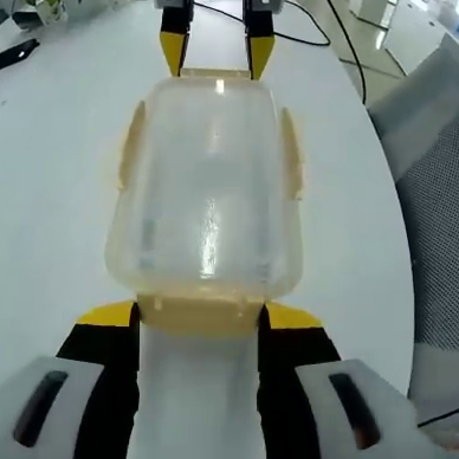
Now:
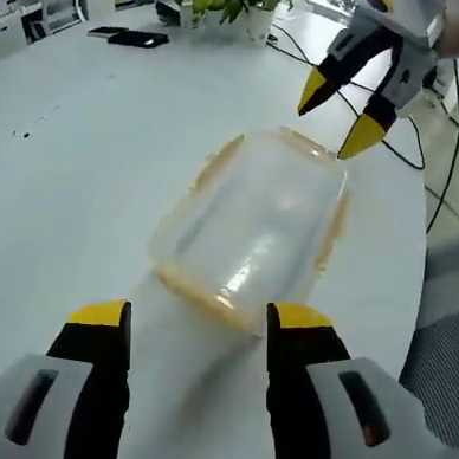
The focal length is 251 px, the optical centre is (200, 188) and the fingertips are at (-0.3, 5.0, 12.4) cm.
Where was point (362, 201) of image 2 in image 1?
[298, 104]
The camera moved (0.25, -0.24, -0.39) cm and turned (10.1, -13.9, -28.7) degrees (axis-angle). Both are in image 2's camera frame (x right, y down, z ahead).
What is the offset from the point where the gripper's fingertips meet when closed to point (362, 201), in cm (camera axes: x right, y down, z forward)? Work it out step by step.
Match in image 1: (298, 104)
Lens distortion: too large to triangulate
Depth: about 27.7 cm
Right of the camera: about 21.1 cm
Down from the camera: about 1.7 cm
Offset = (right, down, depth) - fingertips = (21.1, 1.7, 27.7) - (-0.3, 5.0, 12.4) = (21.4, -3.3, 15.3) cm
If I closed now, would that point be between the fingertips? no
